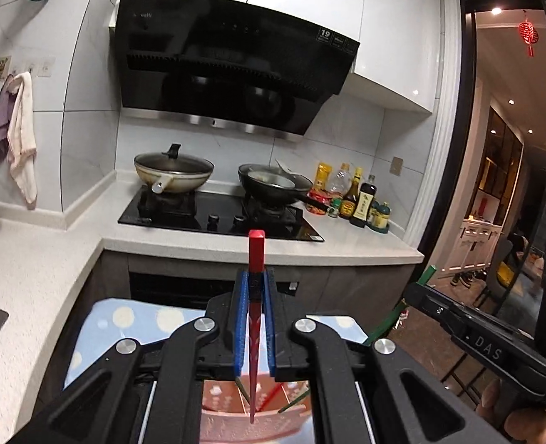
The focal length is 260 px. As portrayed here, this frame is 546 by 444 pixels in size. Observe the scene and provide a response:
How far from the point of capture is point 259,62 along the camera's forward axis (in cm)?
79.6

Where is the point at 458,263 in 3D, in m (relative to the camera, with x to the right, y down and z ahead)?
(2.508, 0.584, 2.761)

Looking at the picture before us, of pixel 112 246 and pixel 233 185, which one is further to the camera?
pixel 233 185

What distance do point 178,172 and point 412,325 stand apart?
2108 mm

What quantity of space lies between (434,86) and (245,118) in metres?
0.984

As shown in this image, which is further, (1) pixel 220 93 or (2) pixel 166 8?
(1) pixel 220 93

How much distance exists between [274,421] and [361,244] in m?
0.884

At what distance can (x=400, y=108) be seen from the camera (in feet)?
3.991

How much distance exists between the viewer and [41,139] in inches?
18.66

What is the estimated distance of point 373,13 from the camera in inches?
29.49

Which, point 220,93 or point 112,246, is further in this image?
point 220,93

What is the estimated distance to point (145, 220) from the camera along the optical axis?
79.7 cm

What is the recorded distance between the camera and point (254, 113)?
109.1 cm

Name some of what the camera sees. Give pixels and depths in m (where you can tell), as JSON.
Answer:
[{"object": "pink perforated utensil basket", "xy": [251, 429]}, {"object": "white counter", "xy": [47, 254], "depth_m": 0.470}, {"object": "red chopstick", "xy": [256, 254]}]

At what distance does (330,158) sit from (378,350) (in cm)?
143.0

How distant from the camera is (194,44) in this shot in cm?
70.0

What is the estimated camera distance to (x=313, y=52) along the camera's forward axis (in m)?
0.785

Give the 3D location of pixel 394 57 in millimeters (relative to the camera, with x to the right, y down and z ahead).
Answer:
(549, -702, 855)
